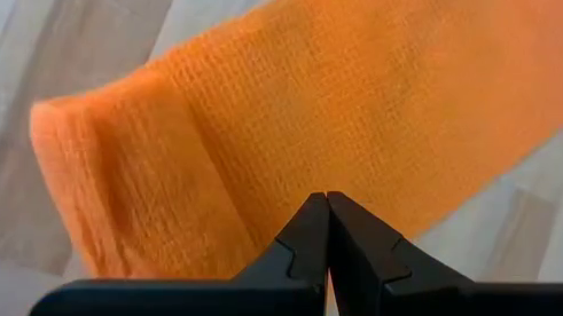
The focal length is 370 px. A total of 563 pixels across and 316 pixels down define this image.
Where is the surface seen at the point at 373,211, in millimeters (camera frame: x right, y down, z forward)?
(33, 19, 131)

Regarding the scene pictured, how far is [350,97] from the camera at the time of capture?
0.413 feet

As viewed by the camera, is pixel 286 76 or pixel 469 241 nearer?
pixel 286 76

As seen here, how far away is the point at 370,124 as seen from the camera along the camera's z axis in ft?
0.42

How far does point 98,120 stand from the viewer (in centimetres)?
10.1

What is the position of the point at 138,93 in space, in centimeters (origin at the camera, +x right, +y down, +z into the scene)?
(-4.0, -1.8, 10.5)

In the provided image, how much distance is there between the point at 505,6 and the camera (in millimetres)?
138

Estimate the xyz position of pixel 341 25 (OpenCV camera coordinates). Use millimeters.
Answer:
(20, -45, 123)

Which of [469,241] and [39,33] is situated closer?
[39,33]

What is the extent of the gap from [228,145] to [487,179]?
0.10 meters

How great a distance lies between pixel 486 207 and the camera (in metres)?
0.14

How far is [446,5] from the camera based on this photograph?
13.2cm

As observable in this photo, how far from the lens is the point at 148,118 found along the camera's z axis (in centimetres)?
10.6

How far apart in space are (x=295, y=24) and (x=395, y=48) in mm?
37

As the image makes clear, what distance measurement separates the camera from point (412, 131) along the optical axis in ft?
0.44

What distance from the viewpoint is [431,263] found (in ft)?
0.21

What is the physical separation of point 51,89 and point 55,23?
1.9cm

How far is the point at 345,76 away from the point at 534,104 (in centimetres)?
8.4

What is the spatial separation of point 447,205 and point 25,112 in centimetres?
14.3

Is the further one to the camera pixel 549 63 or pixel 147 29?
pixel 549 63

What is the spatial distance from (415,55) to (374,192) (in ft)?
0.17
